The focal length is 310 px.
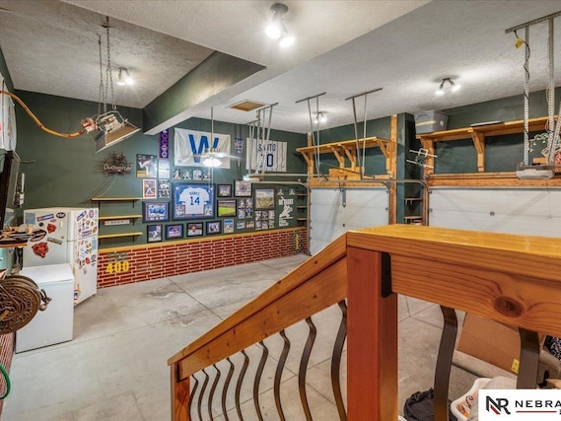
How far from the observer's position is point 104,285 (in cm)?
540

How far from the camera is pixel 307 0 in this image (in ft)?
6.37

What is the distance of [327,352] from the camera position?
3.40 meters

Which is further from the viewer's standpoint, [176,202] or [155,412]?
[176,202]

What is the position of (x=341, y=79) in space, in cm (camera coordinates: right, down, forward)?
(79, -169, 401)

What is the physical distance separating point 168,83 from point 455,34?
11.3 feet

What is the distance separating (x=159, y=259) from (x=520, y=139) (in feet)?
21.1

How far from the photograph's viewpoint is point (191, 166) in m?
6.30

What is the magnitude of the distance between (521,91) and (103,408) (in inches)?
243

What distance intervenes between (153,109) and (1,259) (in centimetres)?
295

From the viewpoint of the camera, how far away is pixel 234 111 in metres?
5.85

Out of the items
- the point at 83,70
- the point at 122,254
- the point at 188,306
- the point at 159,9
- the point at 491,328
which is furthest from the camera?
the point at 122,254

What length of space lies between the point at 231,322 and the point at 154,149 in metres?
5.44

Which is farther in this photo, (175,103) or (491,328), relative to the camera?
(175,103)

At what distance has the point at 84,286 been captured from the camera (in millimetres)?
4635

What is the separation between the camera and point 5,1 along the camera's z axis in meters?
2.49

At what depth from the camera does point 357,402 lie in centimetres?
69

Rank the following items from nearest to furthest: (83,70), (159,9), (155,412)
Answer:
1. (159,9)
2. (155,412)
3. (83,70)

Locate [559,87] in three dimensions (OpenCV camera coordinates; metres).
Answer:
(3.85, -1.70, 4.27)

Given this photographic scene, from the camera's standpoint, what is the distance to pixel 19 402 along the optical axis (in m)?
2.60

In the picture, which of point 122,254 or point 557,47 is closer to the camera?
point 557,47

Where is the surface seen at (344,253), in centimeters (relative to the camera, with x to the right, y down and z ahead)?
(14, 9, 68)

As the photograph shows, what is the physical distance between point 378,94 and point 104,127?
3645 millimetres
